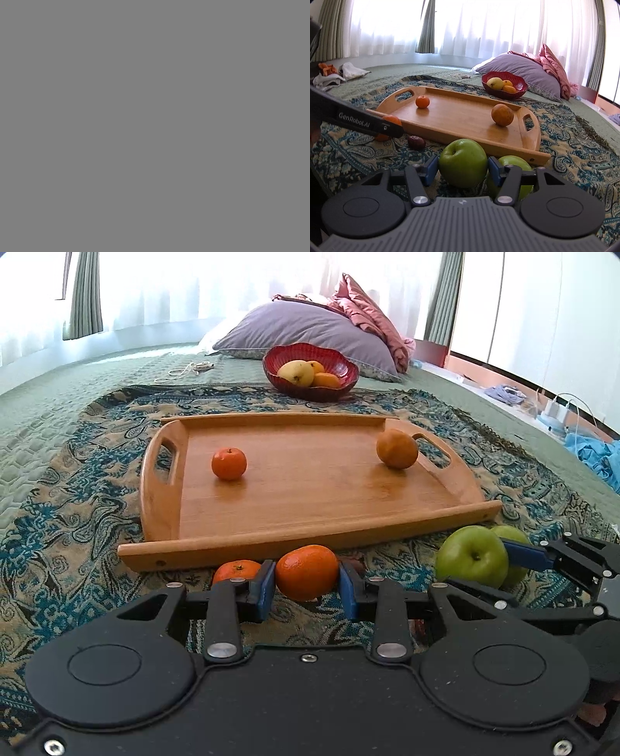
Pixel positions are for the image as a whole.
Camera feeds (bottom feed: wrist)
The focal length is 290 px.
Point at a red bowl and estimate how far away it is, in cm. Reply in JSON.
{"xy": [341, 369], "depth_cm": 63.7}
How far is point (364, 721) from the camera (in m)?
0.039
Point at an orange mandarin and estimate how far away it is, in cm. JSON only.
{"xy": [306, 571], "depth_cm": 13.5}
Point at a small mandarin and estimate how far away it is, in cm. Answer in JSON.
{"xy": [229, 462], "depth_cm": 26.8}
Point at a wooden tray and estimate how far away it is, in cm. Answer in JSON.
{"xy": [310, 537], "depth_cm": 20.8}
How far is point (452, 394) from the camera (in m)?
0.901
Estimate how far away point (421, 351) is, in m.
1.679
